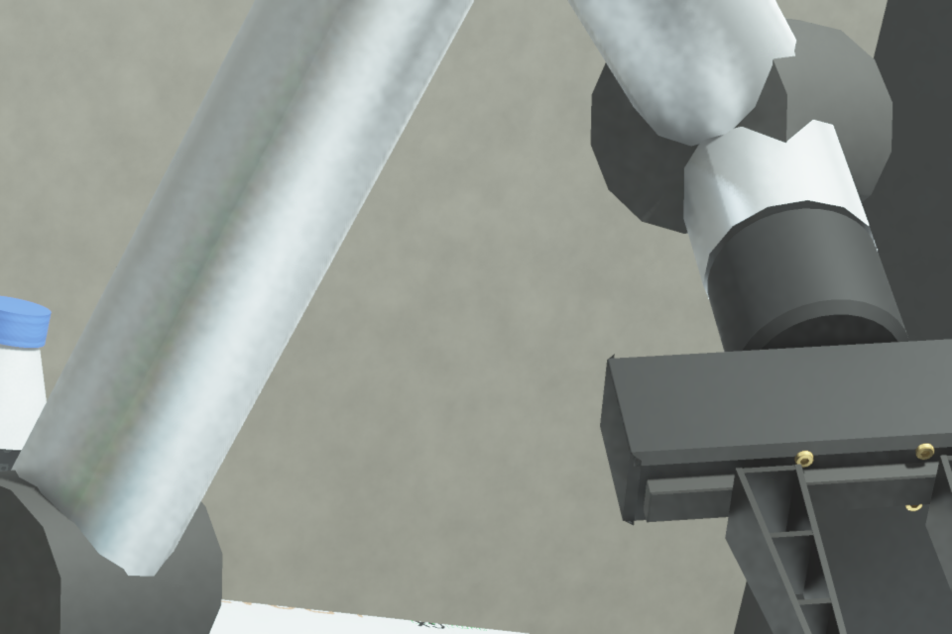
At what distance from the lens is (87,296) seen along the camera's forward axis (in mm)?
3577

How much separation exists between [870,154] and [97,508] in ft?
0.89

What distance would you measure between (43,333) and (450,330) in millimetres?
2576

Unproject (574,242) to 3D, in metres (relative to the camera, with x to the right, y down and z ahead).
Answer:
(0.123, -0.094, 3.785)

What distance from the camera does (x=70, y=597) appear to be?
0.85 m

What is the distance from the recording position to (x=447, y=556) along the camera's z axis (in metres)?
3.83

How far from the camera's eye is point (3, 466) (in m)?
1.18

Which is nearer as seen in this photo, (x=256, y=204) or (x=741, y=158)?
(x=256, y=204)

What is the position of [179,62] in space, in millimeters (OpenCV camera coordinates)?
(-347, -298, 3549)

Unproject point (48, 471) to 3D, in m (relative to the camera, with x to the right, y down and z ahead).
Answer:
(-0.122, 0.044, 0.865)

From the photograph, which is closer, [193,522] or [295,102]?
[295,102]

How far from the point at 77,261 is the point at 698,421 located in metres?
2.78

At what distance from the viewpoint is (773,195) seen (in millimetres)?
887

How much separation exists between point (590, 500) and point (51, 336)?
0.75m

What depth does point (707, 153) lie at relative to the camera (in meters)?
0.91

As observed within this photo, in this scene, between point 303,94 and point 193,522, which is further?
point 193,522

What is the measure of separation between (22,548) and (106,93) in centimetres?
270.8

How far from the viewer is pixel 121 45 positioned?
3.52 m

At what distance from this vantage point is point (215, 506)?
12.133 ft

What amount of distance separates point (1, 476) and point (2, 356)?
0.31 meters

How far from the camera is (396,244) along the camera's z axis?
370.0cm
